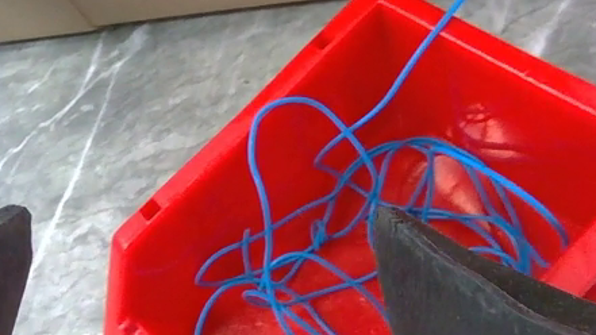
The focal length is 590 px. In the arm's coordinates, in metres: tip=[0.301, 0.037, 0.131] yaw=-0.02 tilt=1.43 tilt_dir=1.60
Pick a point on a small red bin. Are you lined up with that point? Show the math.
Small red bin: at (575, 142)
Spot straight below the gripper: (306, 331)
Offset right in the image ≈ 0.104 m
Offset up in the image ≈ 0.037 m
Image right, in the arm's axes = (cos(yaw), sin(yaw)) = (cos(-0.02), sin(-0.02)) = (1.000, -0.020)
Image up, in the arm's axes = (-sin(yaw), cos(yaw)) = (0.020, 1.000)
Move = offset right × image right + offset up × image up = 0.104 × (1.000, -0.020) + 0.037 × (0.020, 1.000) = (0.105, 0.035) m
New position = tip + move = (0.301, 0.037) + (0.105, 0.035) = (0.406, 0.072) m
Distance to move = √(0.105² + 0.035²) = 0.111 m
Lined up (within 0.02 m)? 0.111 ≥ 0.02, so no
